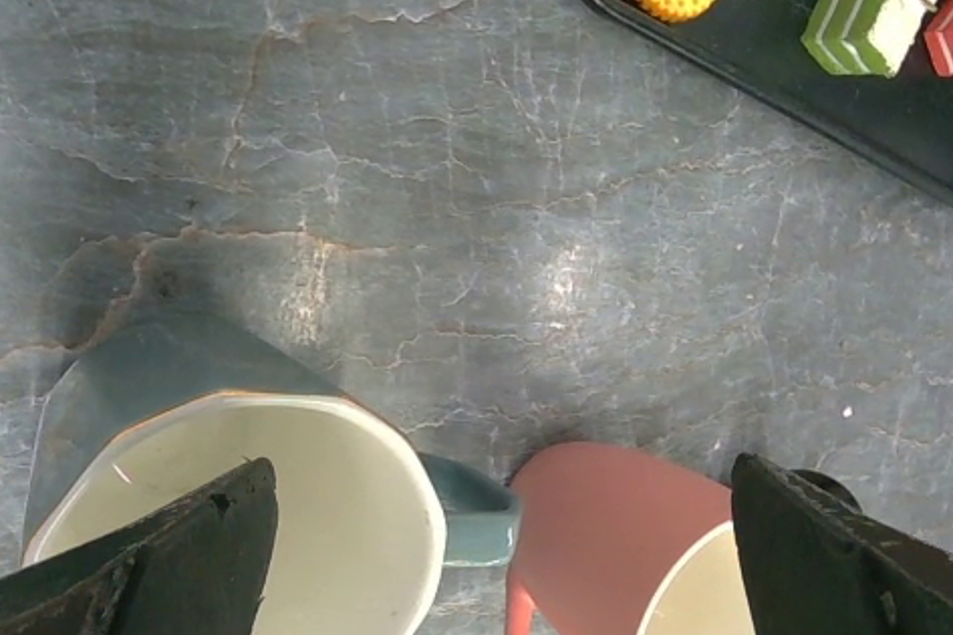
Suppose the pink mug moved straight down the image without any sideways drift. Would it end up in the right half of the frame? yes
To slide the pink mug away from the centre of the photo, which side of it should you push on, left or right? left
